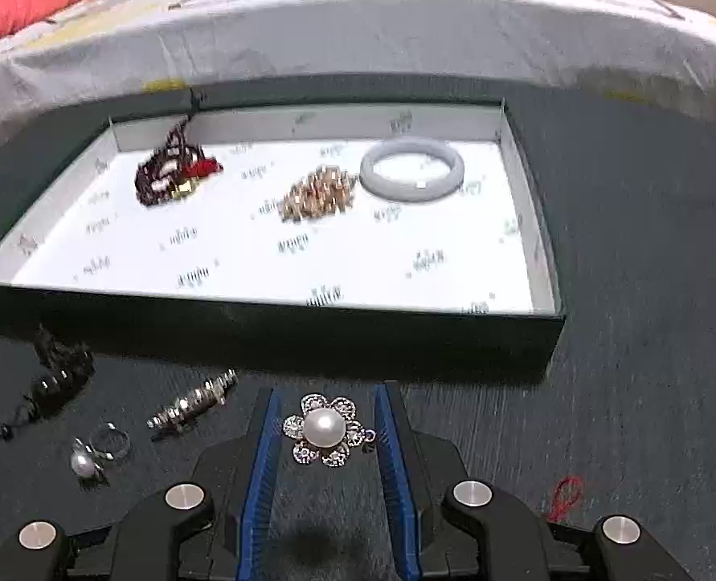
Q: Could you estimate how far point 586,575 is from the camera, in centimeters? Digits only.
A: 6.2
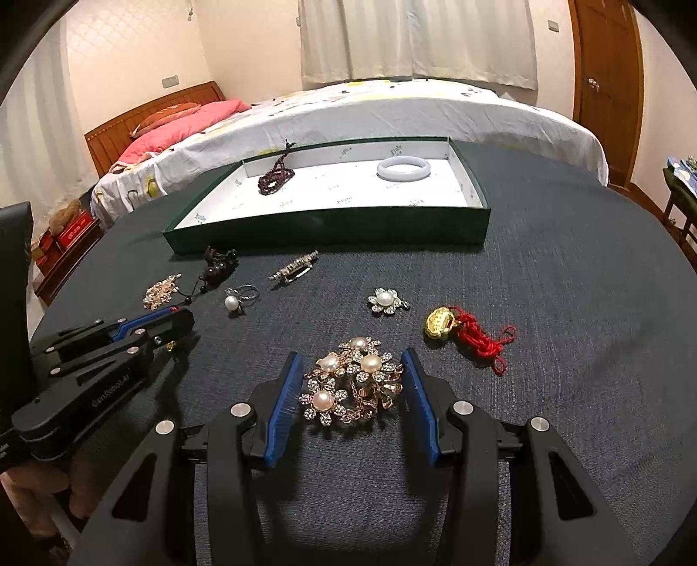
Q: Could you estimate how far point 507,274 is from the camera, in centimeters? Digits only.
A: 17.3
